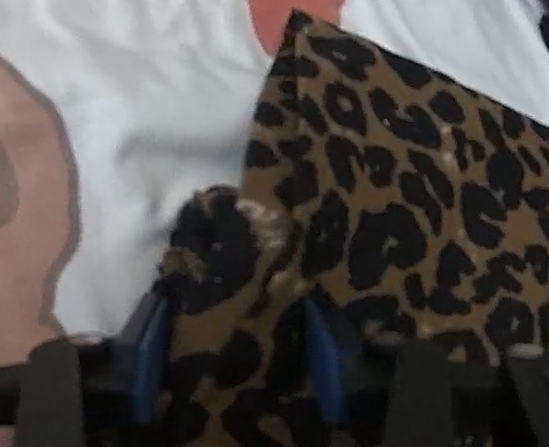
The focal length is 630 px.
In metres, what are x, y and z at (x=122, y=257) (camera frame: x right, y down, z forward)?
(-0.043, 0.010, 0.174)

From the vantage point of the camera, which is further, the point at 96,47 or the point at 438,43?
the point at 438,43

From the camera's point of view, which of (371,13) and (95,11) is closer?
(95,11)

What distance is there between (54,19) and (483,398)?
0.169 m

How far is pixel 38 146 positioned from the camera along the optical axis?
170 mm

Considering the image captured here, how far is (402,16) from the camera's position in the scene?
0.290 m

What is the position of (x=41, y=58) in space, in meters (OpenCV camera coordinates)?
(-0.072, -0.050, 0.179)

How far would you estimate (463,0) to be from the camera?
1.051 feet

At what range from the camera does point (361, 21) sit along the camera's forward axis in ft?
0.917

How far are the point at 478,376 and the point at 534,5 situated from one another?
412 mm

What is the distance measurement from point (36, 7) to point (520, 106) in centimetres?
26.3

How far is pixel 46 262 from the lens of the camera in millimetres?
160

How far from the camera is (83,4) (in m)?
0.196

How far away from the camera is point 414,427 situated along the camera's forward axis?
2.99 inches

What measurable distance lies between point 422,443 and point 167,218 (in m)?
0.128

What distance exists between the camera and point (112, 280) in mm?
169
